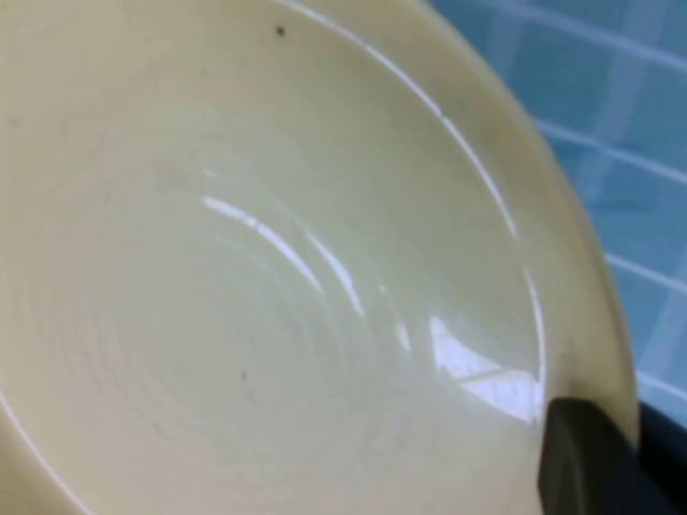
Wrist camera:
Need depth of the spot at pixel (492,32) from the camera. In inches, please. 11.4 inches or so.
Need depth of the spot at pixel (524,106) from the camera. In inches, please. 11.4 inches or so.
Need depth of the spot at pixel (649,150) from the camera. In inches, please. 11.1 inches or so.
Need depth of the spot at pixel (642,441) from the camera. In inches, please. 3.8 inches or so.
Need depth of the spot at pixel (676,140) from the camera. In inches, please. 11.1 inches or so.
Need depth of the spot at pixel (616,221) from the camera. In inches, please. 11.3 inches or so.
